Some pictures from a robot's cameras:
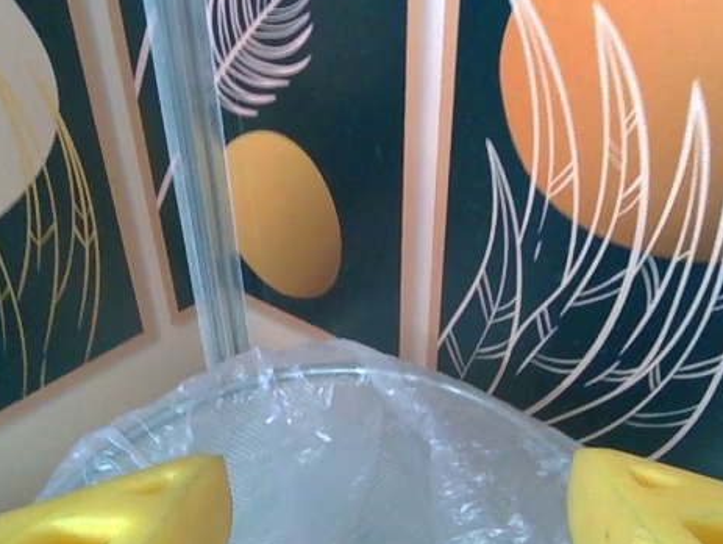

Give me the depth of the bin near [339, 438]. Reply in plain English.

Roughly 346 mm from the viewpoint.

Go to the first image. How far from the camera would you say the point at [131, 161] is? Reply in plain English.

Estimated at 584 mm.

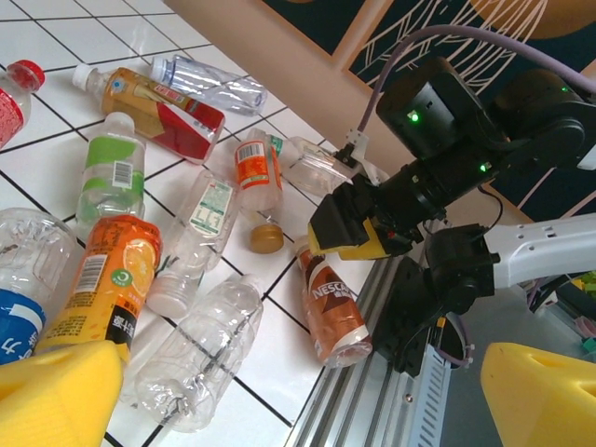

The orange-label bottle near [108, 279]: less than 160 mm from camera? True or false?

False

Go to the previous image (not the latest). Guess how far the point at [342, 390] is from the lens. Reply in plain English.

That's 342 mm.

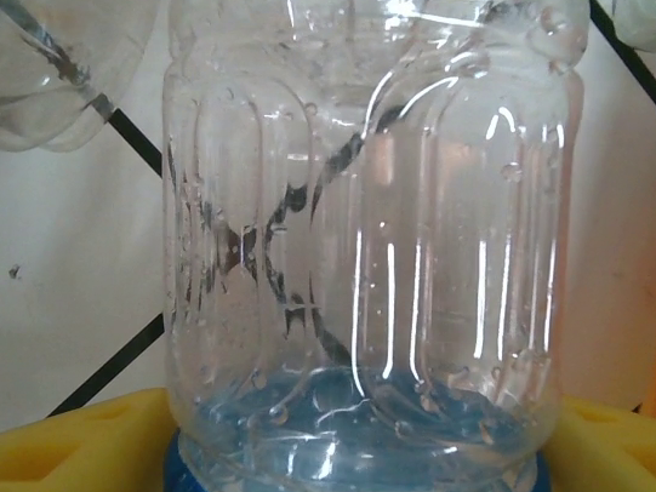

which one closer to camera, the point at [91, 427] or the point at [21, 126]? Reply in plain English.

The point at [91, 427] is closer.

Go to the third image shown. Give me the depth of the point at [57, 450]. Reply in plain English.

73 mm or so.

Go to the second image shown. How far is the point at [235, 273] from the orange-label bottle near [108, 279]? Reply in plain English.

Close to 158 mm.

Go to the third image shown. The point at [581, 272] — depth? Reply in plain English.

Looks like 116 mm.

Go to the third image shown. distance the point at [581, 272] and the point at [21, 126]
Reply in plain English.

Straight line: 134 mm.

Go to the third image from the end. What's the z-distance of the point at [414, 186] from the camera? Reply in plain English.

Depth: 492 mm.

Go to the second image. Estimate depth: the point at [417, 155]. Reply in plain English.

346 mm, roughly.

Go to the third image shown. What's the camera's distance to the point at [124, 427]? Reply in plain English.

Somewhere near 76 mm.

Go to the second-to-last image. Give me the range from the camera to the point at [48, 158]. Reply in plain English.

It's 392 mm away.

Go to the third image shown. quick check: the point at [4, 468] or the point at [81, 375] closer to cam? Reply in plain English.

The point at [4, 468] is nearer the lens.

